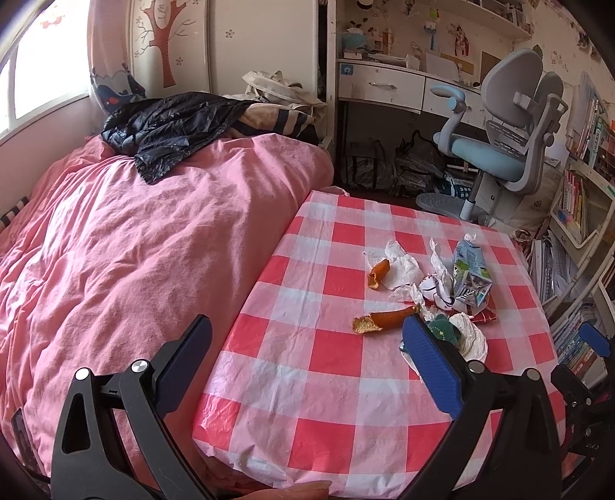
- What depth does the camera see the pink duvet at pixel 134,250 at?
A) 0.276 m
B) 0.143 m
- A
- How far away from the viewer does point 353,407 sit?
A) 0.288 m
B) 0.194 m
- B
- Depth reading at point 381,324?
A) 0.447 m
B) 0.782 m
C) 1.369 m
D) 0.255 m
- D
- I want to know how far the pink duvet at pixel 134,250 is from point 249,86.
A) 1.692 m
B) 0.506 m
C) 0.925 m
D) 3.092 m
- C
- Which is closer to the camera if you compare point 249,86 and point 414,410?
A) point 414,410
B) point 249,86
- A
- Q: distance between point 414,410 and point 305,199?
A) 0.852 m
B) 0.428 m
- B
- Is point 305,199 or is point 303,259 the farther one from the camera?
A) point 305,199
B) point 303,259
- A
